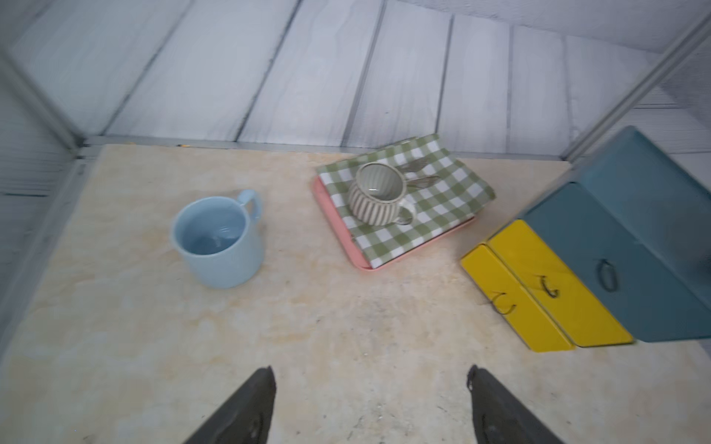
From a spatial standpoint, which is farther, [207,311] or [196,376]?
[207,311]

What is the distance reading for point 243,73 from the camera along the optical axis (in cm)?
44.7

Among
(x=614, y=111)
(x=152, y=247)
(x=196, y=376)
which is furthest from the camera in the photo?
(x=614, y=111)

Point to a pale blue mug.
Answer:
[219, 239]

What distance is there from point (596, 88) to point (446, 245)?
2.053 ft

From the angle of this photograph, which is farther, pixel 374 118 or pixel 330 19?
pixel 374 118

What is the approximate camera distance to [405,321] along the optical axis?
0.396 metres

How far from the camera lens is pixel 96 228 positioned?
37.6 centimetres

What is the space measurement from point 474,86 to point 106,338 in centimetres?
79.6

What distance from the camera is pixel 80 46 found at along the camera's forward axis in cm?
36.2

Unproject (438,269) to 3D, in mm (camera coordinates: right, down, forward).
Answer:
(138, 62, 454)

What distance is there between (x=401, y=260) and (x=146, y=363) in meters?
0.381

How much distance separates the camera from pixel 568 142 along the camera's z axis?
2.468 ft

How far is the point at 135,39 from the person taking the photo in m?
0.377

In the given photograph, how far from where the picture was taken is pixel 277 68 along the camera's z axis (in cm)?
46.0

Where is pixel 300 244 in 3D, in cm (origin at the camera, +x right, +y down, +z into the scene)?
(-10.8, 2.0, 43.0)

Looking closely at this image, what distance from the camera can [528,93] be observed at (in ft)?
2.100

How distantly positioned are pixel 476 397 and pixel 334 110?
0.552 metres
